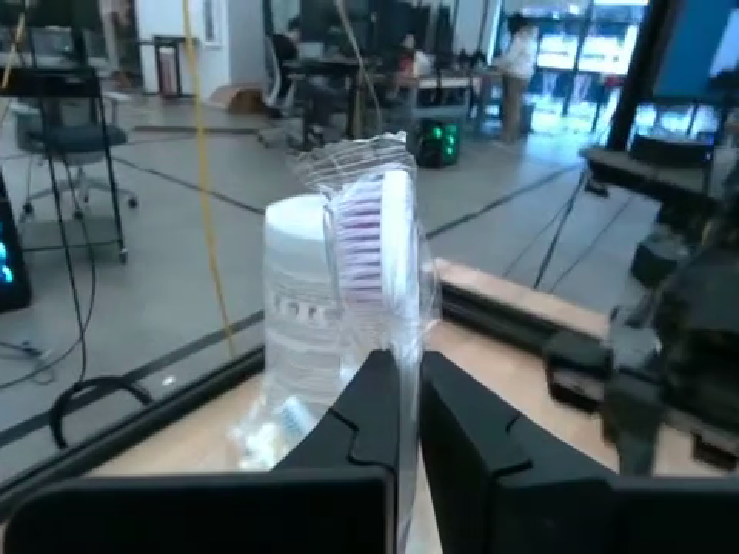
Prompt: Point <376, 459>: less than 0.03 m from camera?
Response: no

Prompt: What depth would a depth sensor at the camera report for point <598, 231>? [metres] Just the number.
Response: 3.65

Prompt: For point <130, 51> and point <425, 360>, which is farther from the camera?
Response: point <130, 51>

